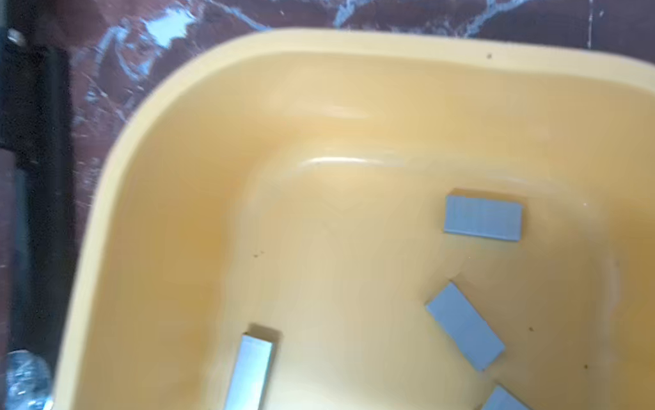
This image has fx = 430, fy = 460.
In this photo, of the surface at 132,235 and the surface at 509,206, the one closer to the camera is the surface at 132,235.
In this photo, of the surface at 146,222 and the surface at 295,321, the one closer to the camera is the surface at 146,222.
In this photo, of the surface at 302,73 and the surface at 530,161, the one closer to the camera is the surface at 302,73.
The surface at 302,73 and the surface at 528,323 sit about 110 mm from each other.
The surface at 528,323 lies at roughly 148 mm from the camera.
